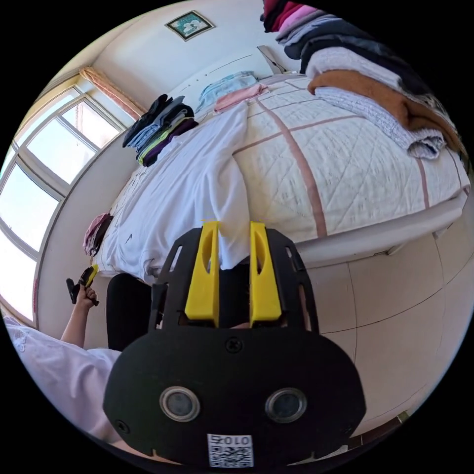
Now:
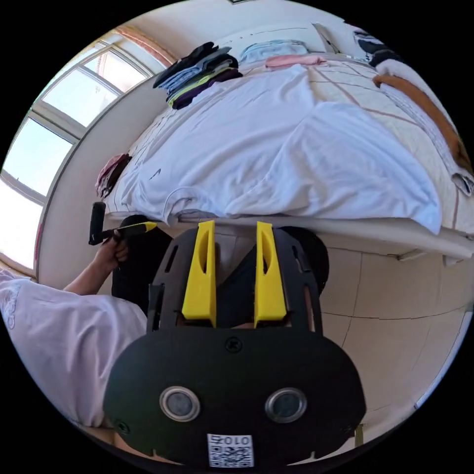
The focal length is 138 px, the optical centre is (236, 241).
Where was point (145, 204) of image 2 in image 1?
[125, 265]
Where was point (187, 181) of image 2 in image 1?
[152, 245]
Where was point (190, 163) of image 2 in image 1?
[151, 228]
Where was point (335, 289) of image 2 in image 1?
[331, 306]
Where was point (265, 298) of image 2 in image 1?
moved
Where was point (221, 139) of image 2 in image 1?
[170, 203]
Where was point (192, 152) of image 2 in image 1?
[152, 218]
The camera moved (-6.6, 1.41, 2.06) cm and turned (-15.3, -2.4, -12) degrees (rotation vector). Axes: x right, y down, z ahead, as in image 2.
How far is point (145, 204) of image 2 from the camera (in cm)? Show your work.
Match in image 1: (125, 265)
Lens distortion: too large to triangulate
Estimated depth ≈ 35.2 cm
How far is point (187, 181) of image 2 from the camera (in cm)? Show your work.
Match in image 1: (152, 245)
Lens distortion: too large to triangulate
Estimated depth ≈ 23.6 cm
